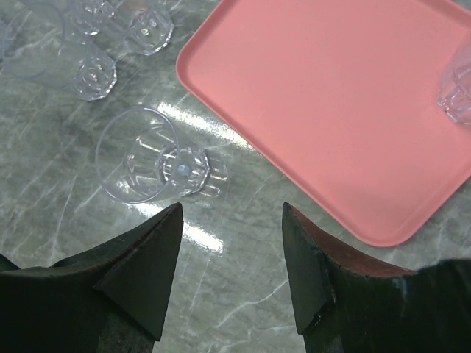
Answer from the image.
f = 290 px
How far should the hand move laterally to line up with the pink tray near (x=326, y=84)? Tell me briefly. Something like 9.1 centimeters to the right.
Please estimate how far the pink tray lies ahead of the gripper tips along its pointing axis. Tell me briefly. 18.1 centimeters.
